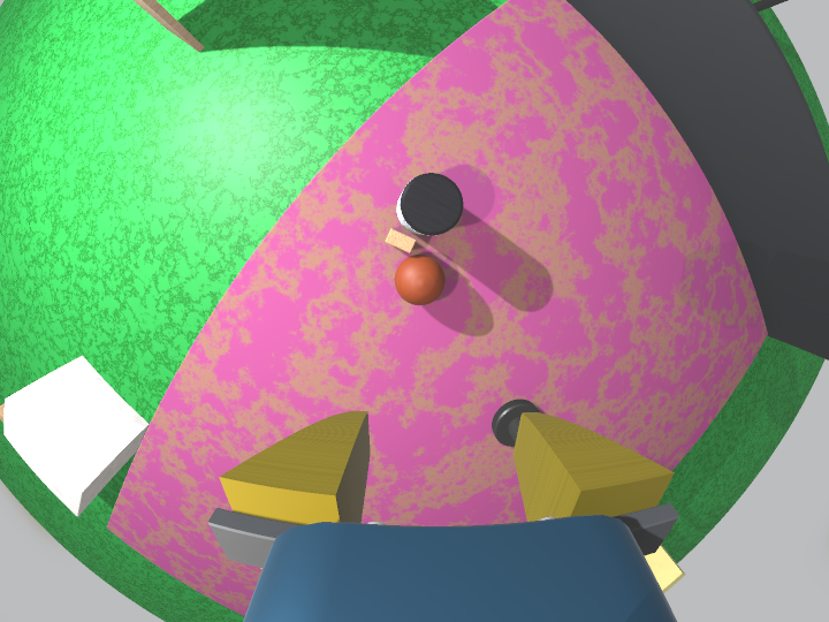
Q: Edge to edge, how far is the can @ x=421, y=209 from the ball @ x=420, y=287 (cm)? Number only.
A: 3
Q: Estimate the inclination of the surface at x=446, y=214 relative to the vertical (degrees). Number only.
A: 90
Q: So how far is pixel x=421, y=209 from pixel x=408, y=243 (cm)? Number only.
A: 7
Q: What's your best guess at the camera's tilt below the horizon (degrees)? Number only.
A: 76
